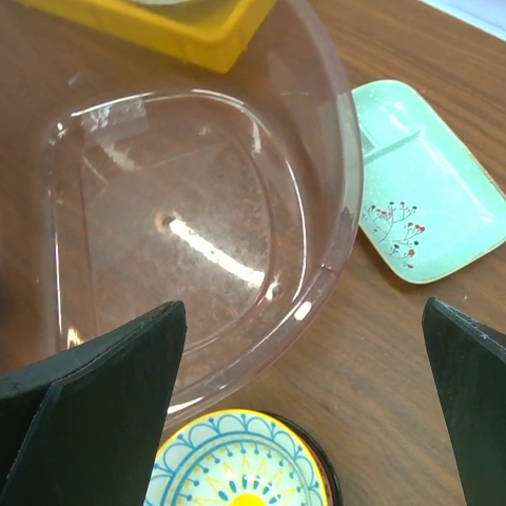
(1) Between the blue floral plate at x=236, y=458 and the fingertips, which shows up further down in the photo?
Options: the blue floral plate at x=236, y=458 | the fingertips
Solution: the blue floral plate at x=236, y=458
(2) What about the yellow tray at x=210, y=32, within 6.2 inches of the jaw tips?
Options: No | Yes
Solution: No
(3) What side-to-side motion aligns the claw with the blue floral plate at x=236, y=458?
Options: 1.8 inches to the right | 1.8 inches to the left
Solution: 1.8 inches to the left
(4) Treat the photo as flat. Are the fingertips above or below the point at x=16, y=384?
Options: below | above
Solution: above
